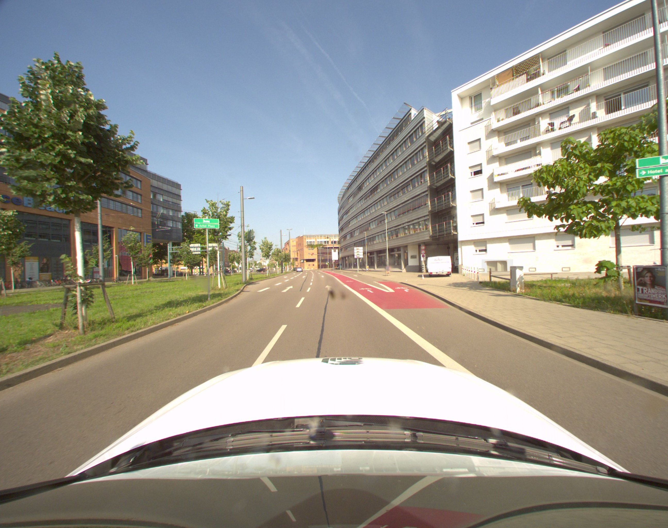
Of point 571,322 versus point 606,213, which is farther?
point 606,213

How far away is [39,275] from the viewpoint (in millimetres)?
36187

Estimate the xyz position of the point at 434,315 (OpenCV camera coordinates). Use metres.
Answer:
(2.88, 1.57, 7.54)

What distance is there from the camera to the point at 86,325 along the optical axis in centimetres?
538

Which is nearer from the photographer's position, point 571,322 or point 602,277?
point 571,322

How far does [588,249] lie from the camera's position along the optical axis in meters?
22.0

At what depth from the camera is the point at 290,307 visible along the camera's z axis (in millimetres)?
9586

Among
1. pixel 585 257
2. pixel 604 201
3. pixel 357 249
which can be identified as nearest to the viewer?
pixel 604 201

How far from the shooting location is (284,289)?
17.2m

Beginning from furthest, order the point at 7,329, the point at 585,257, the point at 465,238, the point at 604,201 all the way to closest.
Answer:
the point at 465,238, the point at 585,257, the point at 604,201, the point at 7,329

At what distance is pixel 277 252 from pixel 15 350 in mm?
46691

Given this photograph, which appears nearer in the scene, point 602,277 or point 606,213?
point 606,213

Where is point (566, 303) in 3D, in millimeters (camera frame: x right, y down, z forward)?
(6826, 1215, 7478)

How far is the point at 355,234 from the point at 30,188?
61437 mm

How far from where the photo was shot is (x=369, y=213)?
180 feet

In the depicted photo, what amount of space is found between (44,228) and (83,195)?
176 feet

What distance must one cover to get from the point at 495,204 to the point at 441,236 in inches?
332

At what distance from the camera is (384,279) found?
28.4 m

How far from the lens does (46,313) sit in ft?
30.7

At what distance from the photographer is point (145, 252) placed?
46263mm

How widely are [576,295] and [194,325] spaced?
11711 mm

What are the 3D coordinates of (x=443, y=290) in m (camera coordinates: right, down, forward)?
(5.44, 1.46, 12.99)

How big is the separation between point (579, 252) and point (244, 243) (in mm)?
31241
